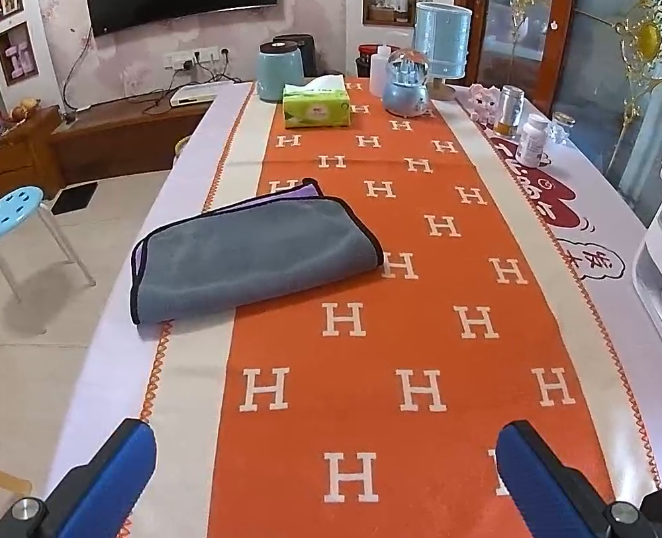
| depth difference (the tissue box located at (x=318, y=105) farther than the grey towel located at (x=251, y=257)) | 27.5 centimetres |
| pixel (x=246, y=132) depth from viewpoint | 78.7 centimetres |
| 3D dist the orange H-patterned table runner located at (x=390, y=389) to the grey towel located at (x=251, y=257) | 23.1 centimetres |
| more distant of pixel (x=137, y=65) / the orange H-patterned table runner located at (x=390, y=389) | Pixel (x=137, y=65) |
| pixel (x=469, y=501)/pixel (x=393, y=424) closer to camera | Pixel (x=469, y=501) |
| shallower of pixel (x=543, y=81) and pixel (x=410, y=120) | Pixel (x=410, y=120) |
| measured depth of pixel (x=589, y=227) | 58.8 centimetres |
| 3D distance between pixel (x=137, y=65) and the tissue box located at (x=318, y=105) | 197.6 centimetres |
